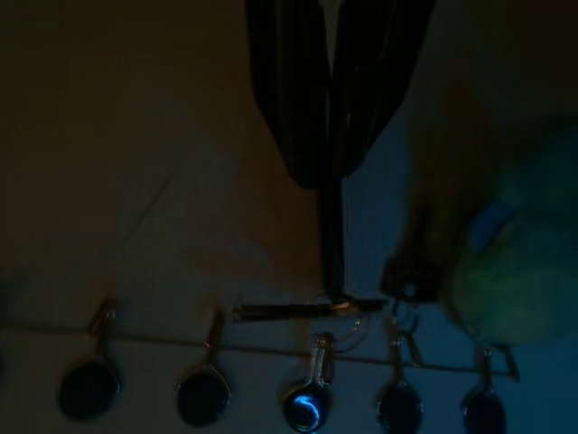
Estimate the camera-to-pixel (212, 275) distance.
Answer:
0.149 m
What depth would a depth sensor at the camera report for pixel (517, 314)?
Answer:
0.129 m
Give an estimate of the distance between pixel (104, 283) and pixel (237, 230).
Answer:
0.056 m
